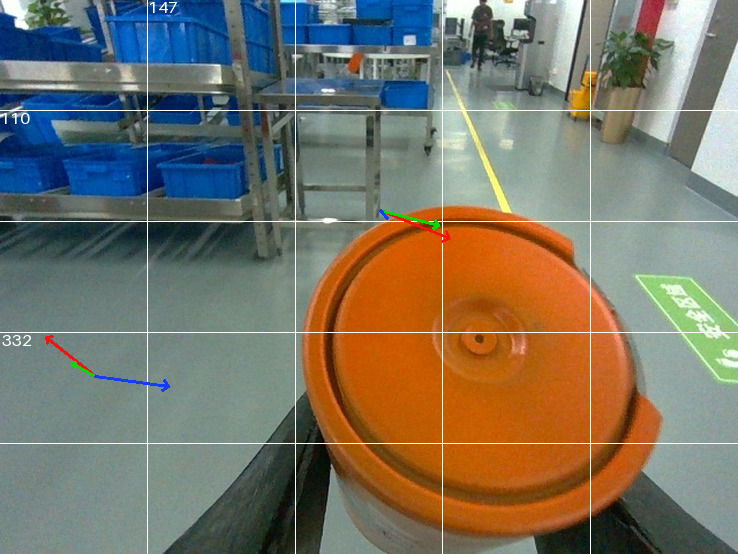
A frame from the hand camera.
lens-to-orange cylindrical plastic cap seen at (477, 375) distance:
6.5 cm
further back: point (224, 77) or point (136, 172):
Point (136, 172)
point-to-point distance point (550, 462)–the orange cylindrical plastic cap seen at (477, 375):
1.5 cm
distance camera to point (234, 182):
202.2 cm
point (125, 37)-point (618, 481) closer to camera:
Point (618, 481)
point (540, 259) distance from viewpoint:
6.9 cm
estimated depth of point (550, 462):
6.2 cm
